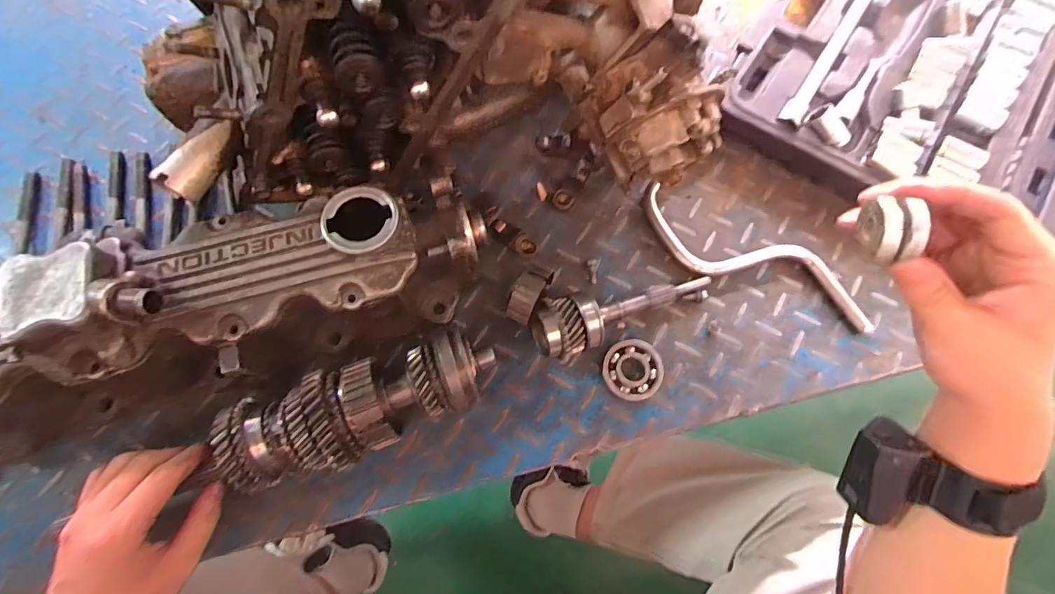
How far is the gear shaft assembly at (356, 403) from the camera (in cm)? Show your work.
Edge pixels: (207, 450), (494, 362)
Real span ≈ 23.0 cm
Span in the image = √((494 − 207)² + (450 − 362)²) = 300 px
Focal length ≈ 460 px
Depth = focal length × real span / span in the image = 460 × 23.0 / 300 = 35.3 cm
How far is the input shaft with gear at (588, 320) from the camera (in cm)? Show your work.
Edge pixels: (530, 322), (706, 297)
Real span ≈ 15.8 cm
Span in the image = √((706 − 530)² + (322 − 297)²) = 178 px
Depth = focal length × real span / span in the image = 460 × 15.8 / 178 = 40.8 cm
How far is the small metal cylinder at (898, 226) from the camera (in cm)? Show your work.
Edge pixels: (855, 229), (931, 229)
Real span ≈ 3.9 cm
Span in the image = 931 − 855 = 76 px
Depth = focal length × real span / span in the image = 460 × 3.9 / 76 = 23.6 cm
